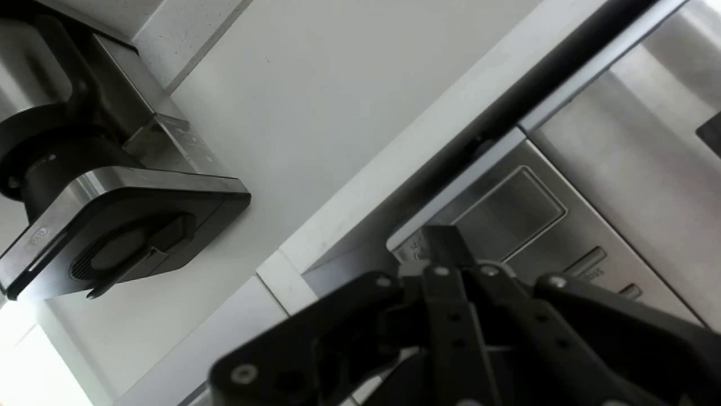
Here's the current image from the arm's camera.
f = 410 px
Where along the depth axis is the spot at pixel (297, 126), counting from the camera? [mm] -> Approx. 603 millimeters
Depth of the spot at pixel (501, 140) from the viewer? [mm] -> Approx. 198 millimeters
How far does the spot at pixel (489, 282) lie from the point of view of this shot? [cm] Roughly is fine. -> Approx. 12 centimeters
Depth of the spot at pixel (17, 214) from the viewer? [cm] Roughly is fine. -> Approx. 73 centimeters
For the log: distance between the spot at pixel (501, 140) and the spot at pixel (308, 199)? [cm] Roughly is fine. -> Approx. 43 centimeters
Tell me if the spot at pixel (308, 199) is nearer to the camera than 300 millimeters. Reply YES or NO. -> NO
